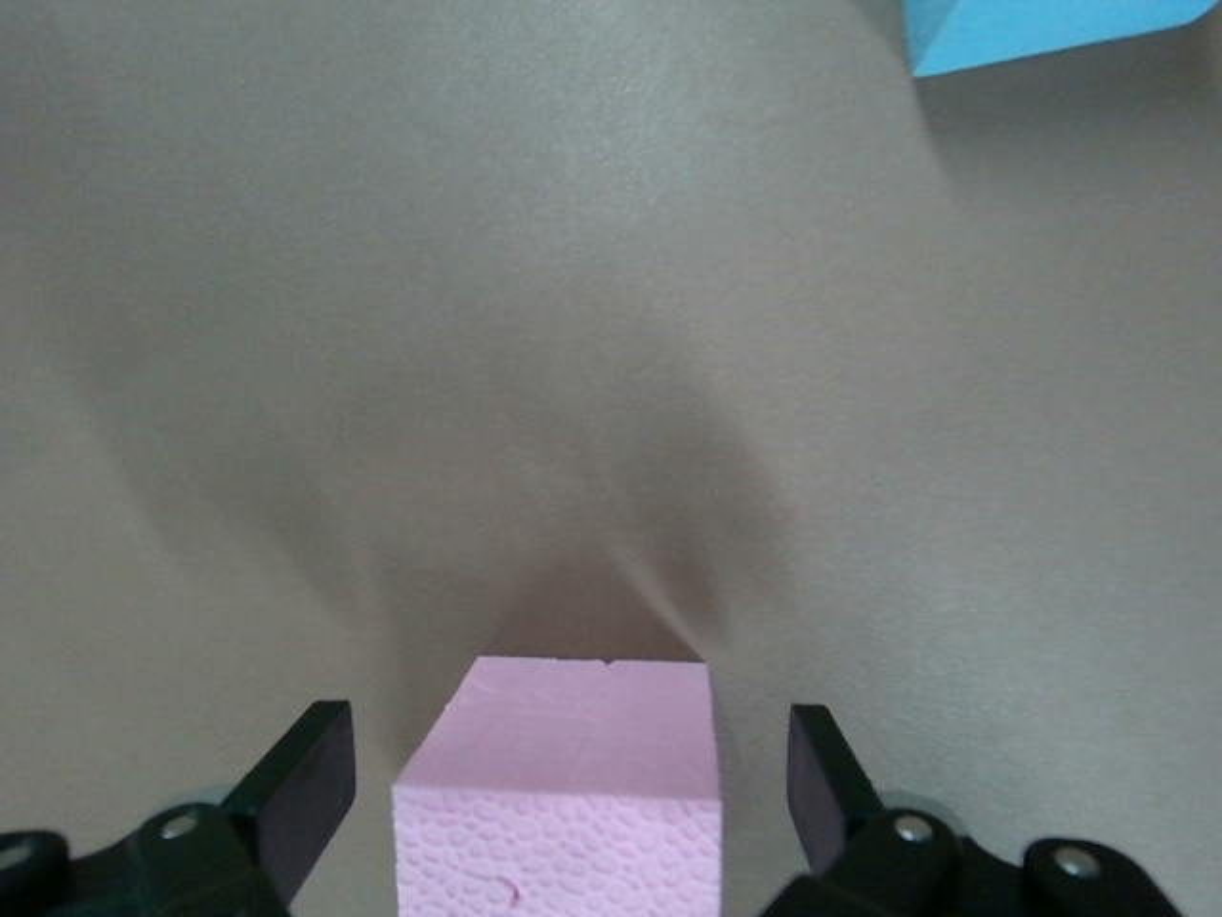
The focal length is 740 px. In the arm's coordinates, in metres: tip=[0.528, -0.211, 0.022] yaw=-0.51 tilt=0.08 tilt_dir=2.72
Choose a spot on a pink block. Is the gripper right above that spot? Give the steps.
Pink block: pixel (558, 793)
Going straight down, the gripper lands at: (570, 746)
Offset right in the image ~ 0.002 m
Offset up in the image ~ 0.005 m, after correcting for the viewing angle (in raw pixels, the point is below the landing spot)
Image right, in the arm's axes = (cos(yaw), sin(yaw)) = (cos(-0.51), sin(-0.51)) = (0.873, -0.488)
Image up, in the arm's axes = (-sin(yaw), cos(yaw)) = (0.488, 0.873)
Move = offset right * image right + offset up * image up = 0.002 * (0.873, -0.488) + 0.005 * (0.488, 0.873) = (0.004, 0.003) m
Target = tip + move = (0.528, -0.211) + (0.004, 0.003) = (0.532, -0.208) m
Distance to move = sqrt(0.004**2 + 0.003**2) = 0.005 m
Lined up (within 0.02 m)? 0.005 < 0.02, so yes
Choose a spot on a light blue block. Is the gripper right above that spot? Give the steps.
Light blue block: pixel (951, 33)
Going straight down, the gripper lands at: (570, 746)
Offset right in the image ~ 0.081 m
Offset up in the image ~ 0.148 m
Image right, in the arm's axes = (cos(yaw), sin(yaw)) = (cos(-0.51), sin(-0.51)) = (0.873, -0.488)
Image up, in the arm's axes = (-sin(yaw), cos(yaw)) = (0.488, 0.873)
Move = offset right * image right + offset up * image up = 0.081 * (0.873, -0.488) + 0.148 * (0.488, 0.873) = (0.143, 0.090) m
Target = tip + move = (0.528, -0.211) + (0.143, 0.090) = (0.671, -0.121) m
Distance to move = sqrt(0.143**2 + 0.090**2) = 0.169 m
Lined up (within 0.02 m)? 0.169 >= 0.02, so no
